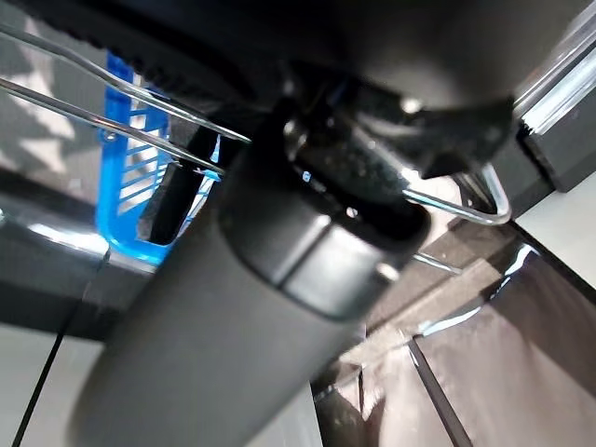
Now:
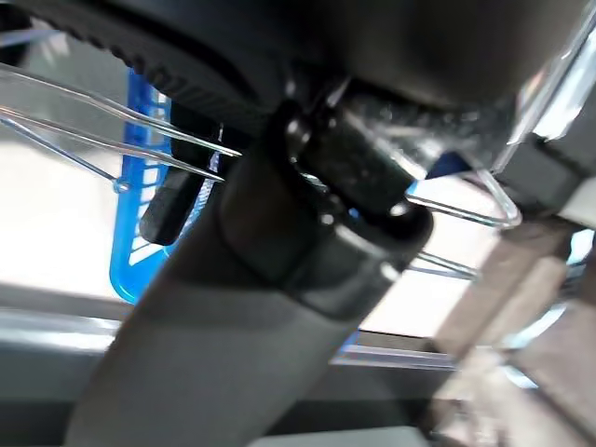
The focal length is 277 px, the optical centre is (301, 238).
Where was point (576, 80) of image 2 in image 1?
[579, 75]
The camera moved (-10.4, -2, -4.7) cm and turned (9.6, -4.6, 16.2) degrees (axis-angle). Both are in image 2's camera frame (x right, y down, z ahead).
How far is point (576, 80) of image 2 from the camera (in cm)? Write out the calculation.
Same point in image 1: (579, 75)
Lens distortion: too large to triangulate
Depth by eye ≈ 49.2 cm
